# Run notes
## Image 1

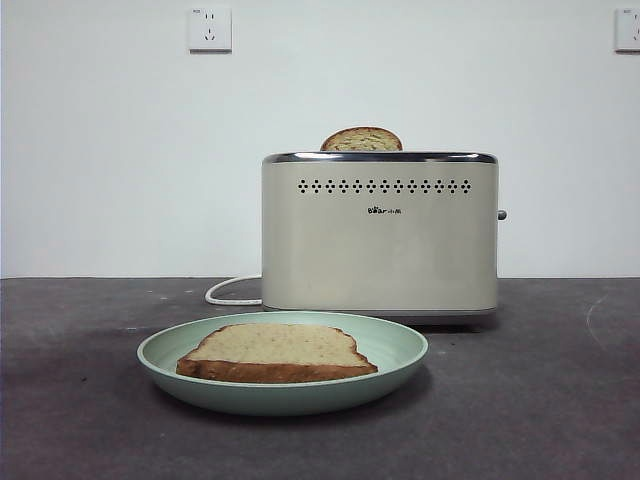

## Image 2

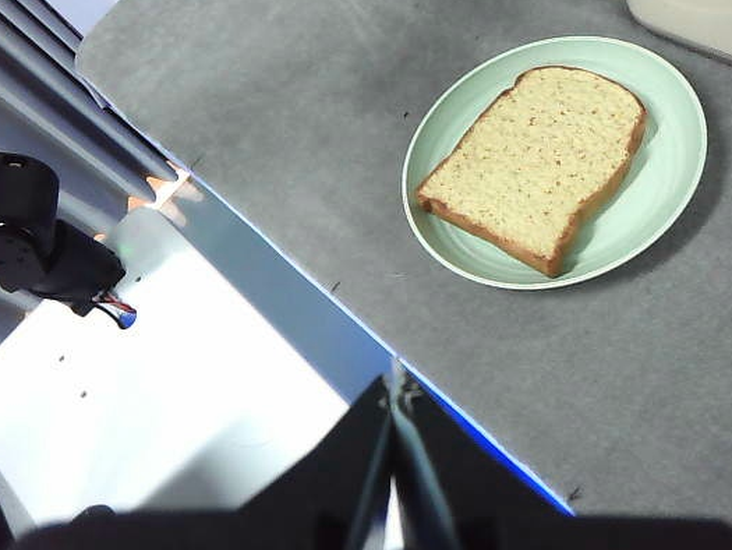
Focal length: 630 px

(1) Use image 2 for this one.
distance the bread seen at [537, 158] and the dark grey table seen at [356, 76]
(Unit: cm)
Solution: about 21.4 cm
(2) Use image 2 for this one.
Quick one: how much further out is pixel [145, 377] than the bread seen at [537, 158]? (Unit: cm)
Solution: about 8.8 cm
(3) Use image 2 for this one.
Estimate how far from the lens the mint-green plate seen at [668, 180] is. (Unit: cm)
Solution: about 39.0 cm
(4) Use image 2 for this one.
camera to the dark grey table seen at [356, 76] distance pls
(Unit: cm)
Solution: about 55.9 cm
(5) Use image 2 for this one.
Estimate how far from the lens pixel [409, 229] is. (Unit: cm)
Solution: about 46.6 cm
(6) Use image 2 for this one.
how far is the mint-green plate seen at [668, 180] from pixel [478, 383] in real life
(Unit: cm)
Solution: about 17.5 cm
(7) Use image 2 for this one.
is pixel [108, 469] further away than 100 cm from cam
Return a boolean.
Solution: false
